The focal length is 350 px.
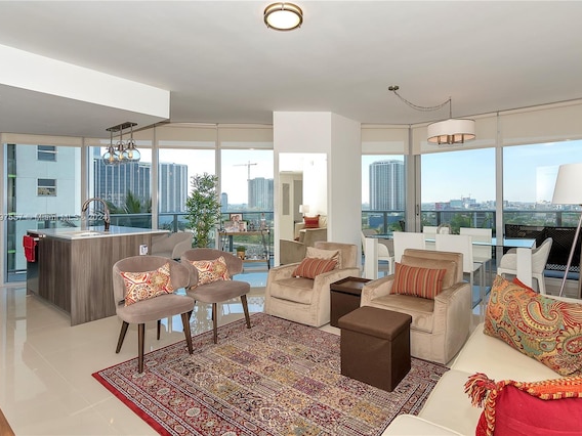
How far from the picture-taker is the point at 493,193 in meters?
5.79

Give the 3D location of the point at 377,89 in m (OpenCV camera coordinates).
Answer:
(1.14, -1.68, 4.52)

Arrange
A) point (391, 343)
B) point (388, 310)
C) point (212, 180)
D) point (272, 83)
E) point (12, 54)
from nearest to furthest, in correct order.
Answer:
point (391, 343)
point (388, 310)
point (12, 54)
point (272, 83)
point (212, 180)

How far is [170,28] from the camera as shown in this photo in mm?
2975

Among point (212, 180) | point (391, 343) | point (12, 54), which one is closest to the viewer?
point (391, 343)

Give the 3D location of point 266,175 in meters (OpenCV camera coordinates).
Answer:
(-0.46, -0.83, 6.80)

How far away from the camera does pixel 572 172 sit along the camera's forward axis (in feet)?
8.55

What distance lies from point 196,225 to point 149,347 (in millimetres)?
3000

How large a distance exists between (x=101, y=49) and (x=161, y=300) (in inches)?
96.2

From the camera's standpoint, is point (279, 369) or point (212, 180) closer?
point (279, 369)

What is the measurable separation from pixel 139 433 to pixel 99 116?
3.84 meters

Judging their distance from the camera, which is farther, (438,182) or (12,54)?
(438,182)

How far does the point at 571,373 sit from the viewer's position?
1.75 metres

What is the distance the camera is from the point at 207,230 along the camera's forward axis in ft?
19.8

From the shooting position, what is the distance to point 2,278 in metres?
5.77

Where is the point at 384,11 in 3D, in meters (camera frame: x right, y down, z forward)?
(0.73, -1.59, 2.66)

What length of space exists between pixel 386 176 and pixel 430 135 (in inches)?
89.8

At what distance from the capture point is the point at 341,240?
19.5 ft

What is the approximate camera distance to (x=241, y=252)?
6.36 meters

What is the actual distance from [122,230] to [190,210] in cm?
147

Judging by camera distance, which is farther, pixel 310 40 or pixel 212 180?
pixel 212 180

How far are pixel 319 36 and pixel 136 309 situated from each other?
2778 millimetres

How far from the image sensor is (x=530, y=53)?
3377 mm
